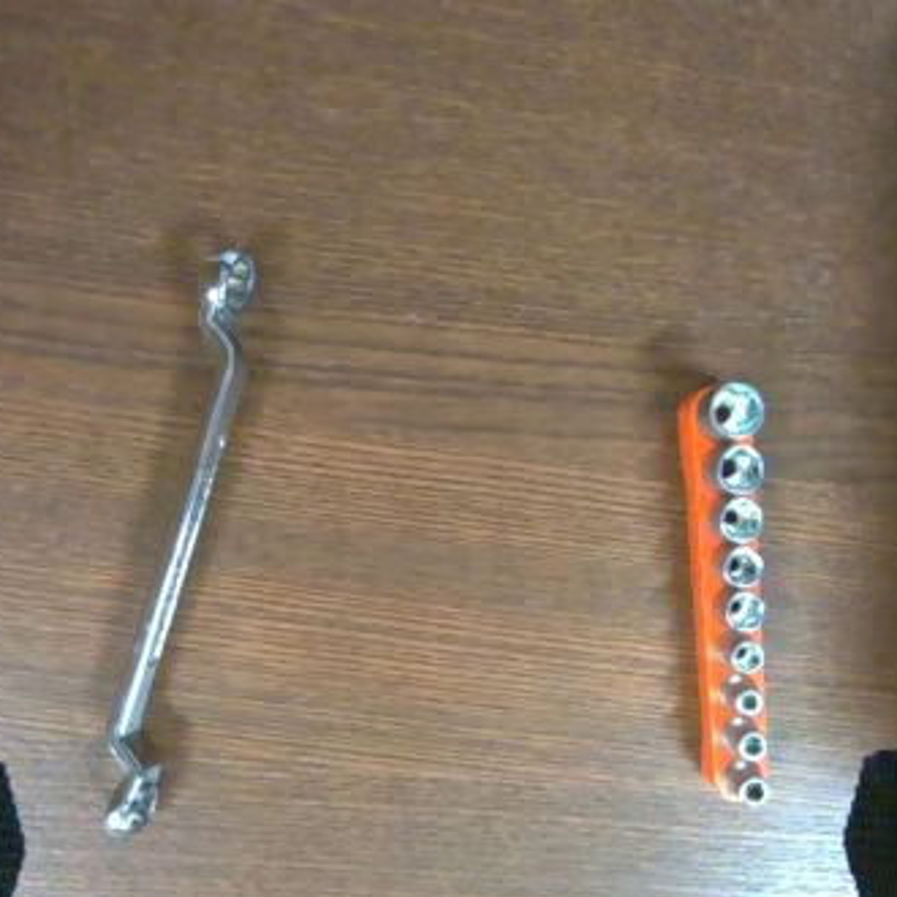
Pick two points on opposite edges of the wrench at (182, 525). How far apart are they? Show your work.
True size ≈ 16.4 cm
Opposite edges: (119, 836), (239, 253)
Size in the image = √((239 - 119)² + (836 - 253)²) = 595 px
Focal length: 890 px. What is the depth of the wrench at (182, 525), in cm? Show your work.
Depth = focal length · true size / size in the image = 890 · 16.4 / 595 = 24.5 cm
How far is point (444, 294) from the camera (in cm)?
25.9
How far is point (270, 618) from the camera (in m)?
0.256
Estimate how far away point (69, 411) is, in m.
0.251
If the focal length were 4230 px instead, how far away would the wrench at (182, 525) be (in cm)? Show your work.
Depth = focal length · true size / size in the image = 4230 · 16.4 / 595 = 116.6 cm
